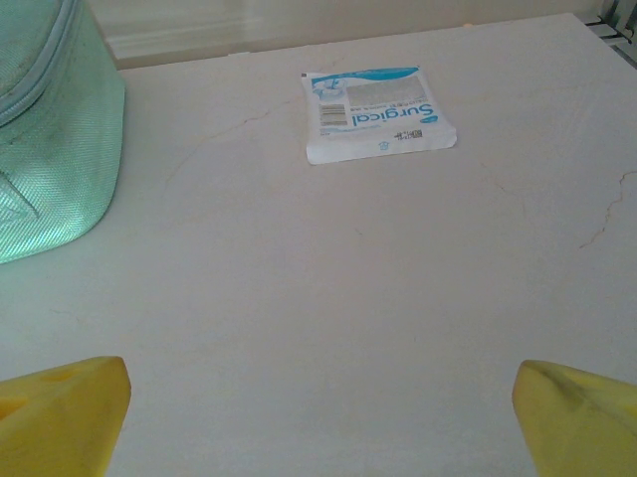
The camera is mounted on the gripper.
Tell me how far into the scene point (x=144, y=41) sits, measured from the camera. Estimated at 39.3cm.
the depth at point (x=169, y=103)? 33.0cm.
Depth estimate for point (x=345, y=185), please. 24.1cm or so.
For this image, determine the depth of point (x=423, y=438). The camera is 14.7cm from point (x=423, y=438).
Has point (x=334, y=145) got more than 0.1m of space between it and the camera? yes
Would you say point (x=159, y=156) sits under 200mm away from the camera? no
